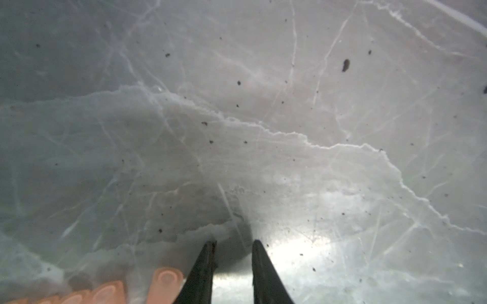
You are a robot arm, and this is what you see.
- In the wrist-mounted camera's frame, is an up or a down shift needed to point at the pinkish-orange pen cap located at (164,289)?
[A] down
[B] up
- A
- Which side of the fingers is the pinkish-orange pen cap located at (164,289) on, and how far over?
[A] left: 4 cm
[B] right: 4 cm
- A
